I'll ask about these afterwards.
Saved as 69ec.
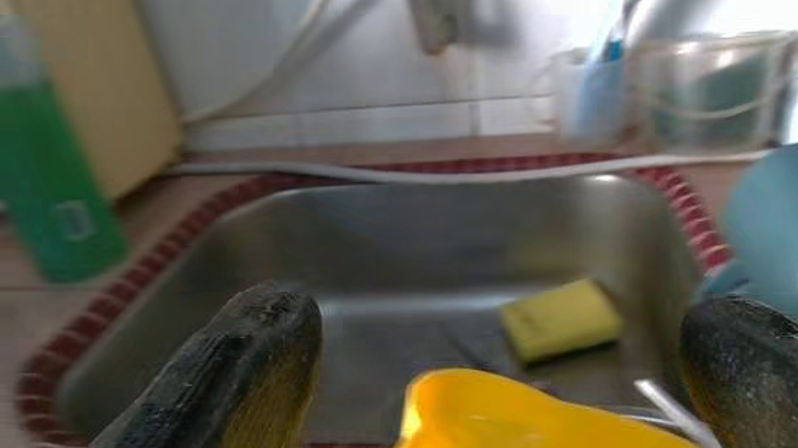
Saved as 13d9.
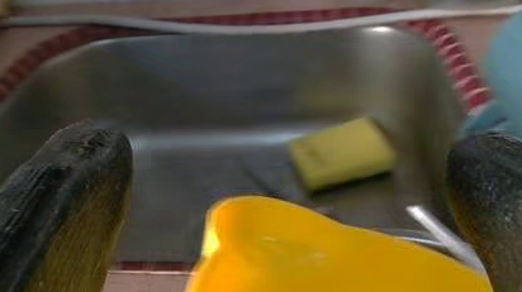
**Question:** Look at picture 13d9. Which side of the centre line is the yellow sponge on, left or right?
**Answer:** right

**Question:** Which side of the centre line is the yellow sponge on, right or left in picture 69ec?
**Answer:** right

